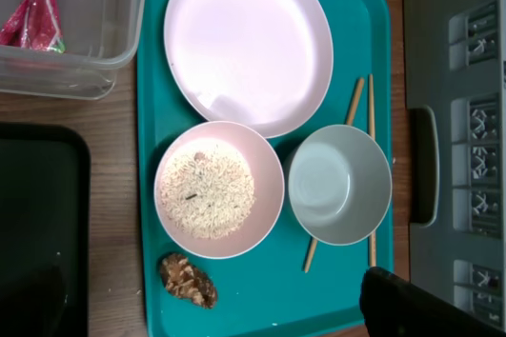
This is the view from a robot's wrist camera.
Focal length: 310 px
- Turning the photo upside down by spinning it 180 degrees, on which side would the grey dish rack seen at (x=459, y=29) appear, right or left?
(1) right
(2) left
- 2
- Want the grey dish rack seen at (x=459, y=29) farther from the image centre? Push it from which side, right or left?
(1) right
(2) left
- 2
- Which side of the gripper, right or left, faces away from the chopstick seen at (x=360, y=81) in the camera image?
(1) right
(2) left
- 2
